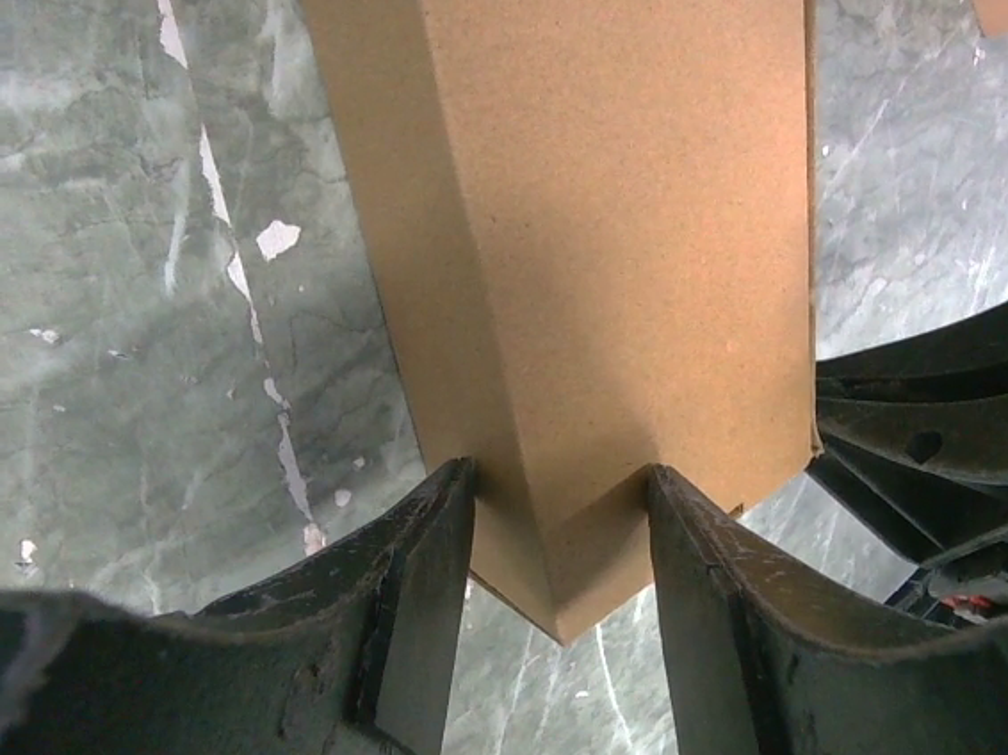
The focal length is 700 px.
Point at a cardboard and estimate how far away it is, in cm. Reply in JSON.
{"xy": [576, 150], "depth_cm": 11.8}
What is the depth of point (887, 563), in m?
0.383
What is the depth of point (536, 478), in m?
0.129
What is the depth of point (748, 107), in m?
0.143
